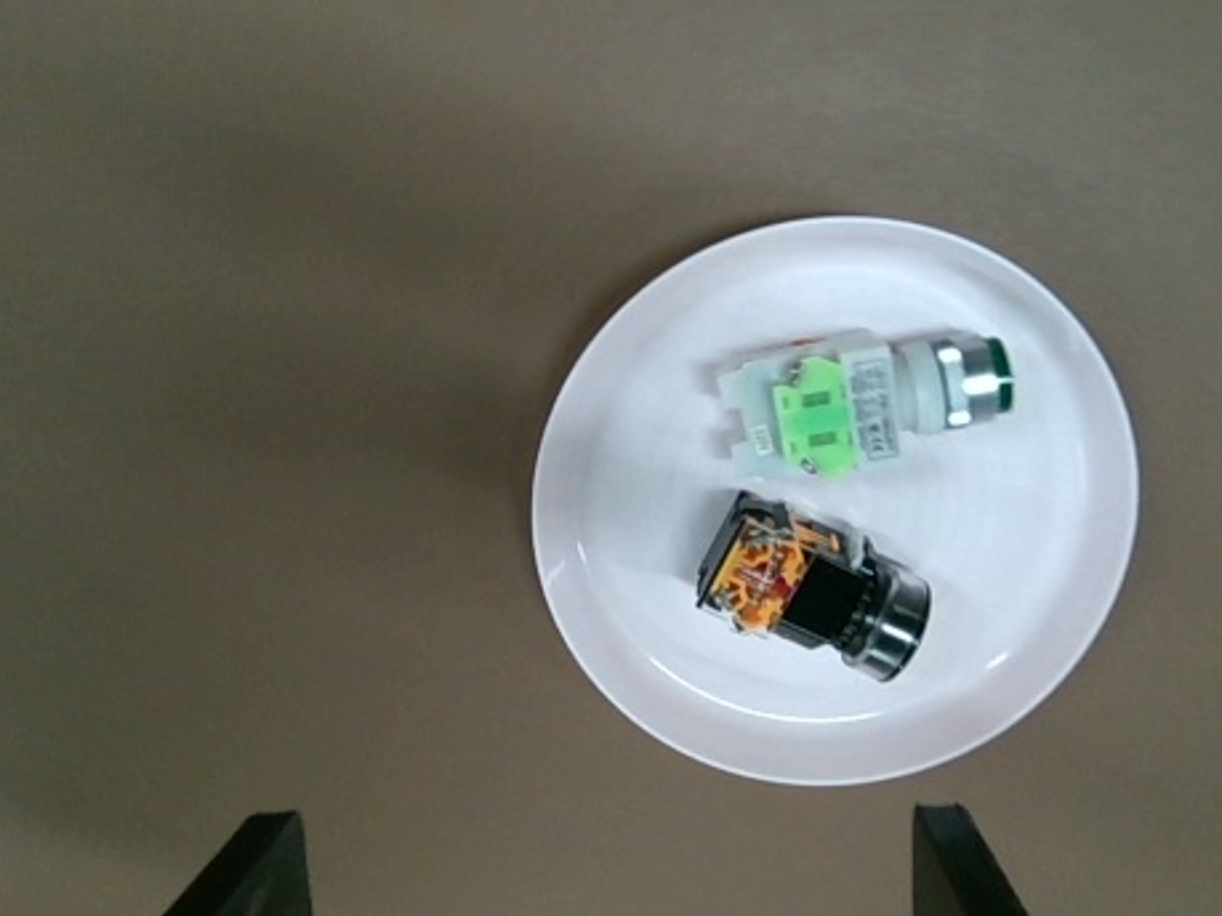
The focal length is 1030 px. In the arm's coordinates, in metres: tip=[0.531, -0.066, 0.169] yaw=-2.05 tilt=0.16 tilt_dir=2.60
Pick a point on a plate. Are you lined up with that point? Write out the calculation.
Plate: at (1010, 512)
Going straight down, the gripper lands at: (643, 492)
Offset right in the picture ~ 0.118 m
Offset up in the picture ~ -0.008 m
Picture right, in the arm's axes = (cos(yaw), sin(yaw)) = (cos(-2.05), sin(-2.05)) = (-0.461, -0.887)
Picture up, in the arm's axes = (-sin(yaw), cos(yaw)) = (0.887, -0.461)
Move = offset right * picture right + offset up * picture up = 0.118 * (-0.461, -0.887) + (-0.008) * (0.887, -0.461) = (-0.061, -0.101) m
Target = tip + move = (0.531, -0.066) + (-0.061, -0.101) = (0.470, -0.167) m
Length of the move = sqrt((-0.061)**2 + (-0.101)**2) = 0.118 m
Lined up (within 0.02 m)? 0.118 >= 0.02, so no
